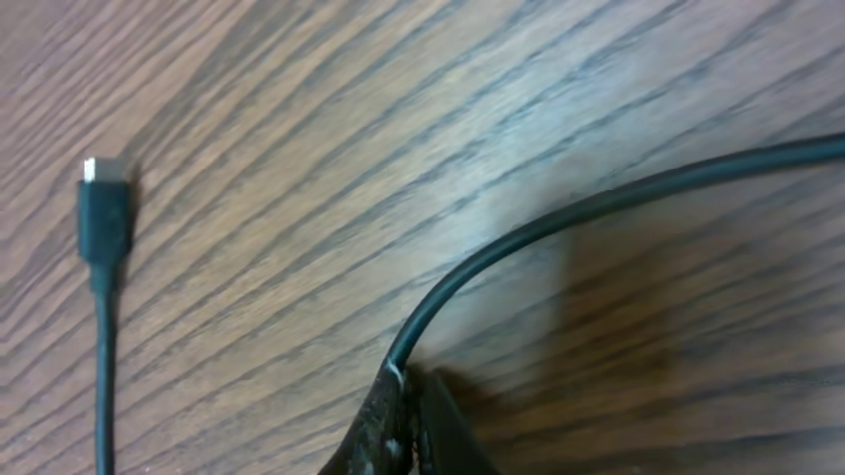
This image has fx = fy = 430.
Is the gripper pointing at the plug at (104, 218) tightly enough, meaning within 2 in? No
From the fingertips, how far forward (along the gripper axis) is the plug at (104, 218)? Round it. 4 cm or so.
